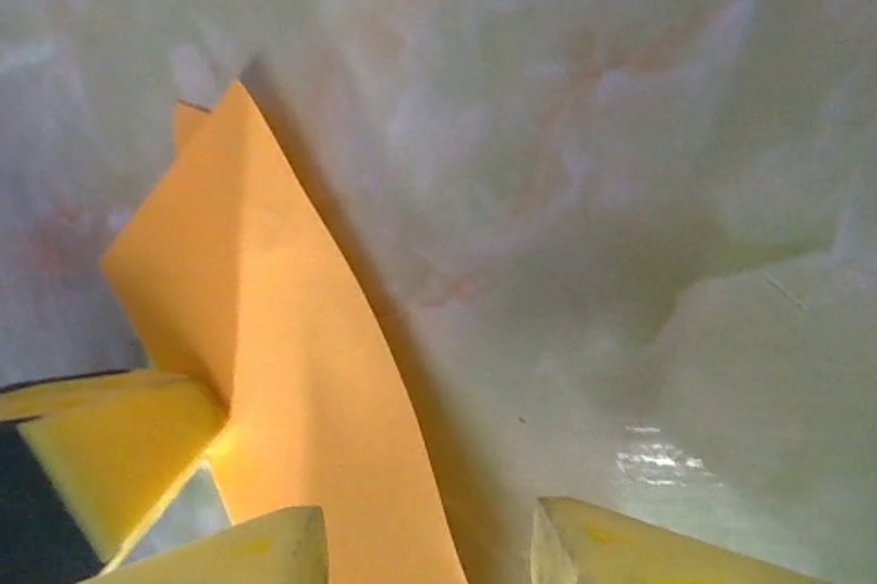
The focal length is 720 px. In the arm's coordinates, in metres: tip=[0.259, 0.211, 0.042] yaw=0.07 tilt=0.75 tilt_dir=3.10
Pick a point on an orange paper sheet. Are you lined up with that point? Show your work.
Orange paper sheet: at (239, 294)
Spot straight below the gripper: (551, 435)
Gap right in the image: about -0.075 m
Gap up in the image: about 0.006 m
Image right, in the arm's axes = (cos(yaw), sin(yaw)) = (cos(0.07), sin(0.07)) = (0.998, 0.070)
Image up, in the arm's axes = (-sin(yaw), cos(yaw)) = (-0.070, 0.998)
Move = gap right * image right + gap up * image up = -0.075 * (0.998, 0.070) + 0.006 * (-0.070, 0.998) = (-0.075, 0.001) m
Goal = tip + move = (0.259, 0.211) + (-0.075, 0.001) = (0.184, 0.212) m
Distance to move = sqrt((-0.075)^2 + 0.001^2) = 0.075 m
Lined up (within 0.02 m)? 0.075 >= 0.02, so no
